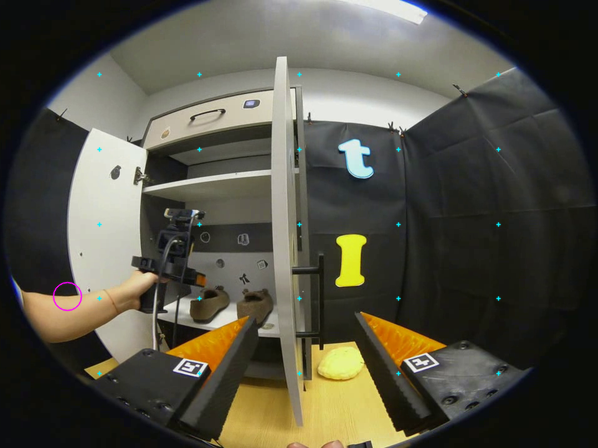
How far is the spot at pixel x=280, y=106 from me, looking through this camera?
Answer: About 19.1 centimeters
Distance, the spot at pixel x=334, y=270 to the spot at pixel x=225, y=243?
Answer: About 60.0 centimeters
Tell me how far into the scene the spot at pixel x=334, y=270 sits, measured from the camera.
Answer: About 103.8 centimeters
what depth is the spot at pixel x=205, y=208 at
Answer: About 76.3 centimeters
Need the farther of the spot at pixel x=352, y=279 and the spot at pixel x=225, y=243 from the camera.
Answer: The spot at pixel x=352, y=279
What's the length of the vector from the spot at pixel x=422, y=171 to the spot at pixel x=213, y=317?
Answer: About 122.3 centimeters
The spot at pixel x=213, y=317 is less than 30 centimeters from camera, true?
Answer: No
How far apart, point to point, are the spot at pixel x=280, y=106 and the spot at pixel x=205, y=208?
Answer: About 68.4 centimeters
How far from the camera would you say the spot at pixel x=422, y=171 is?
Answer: About 91.4 centimeters
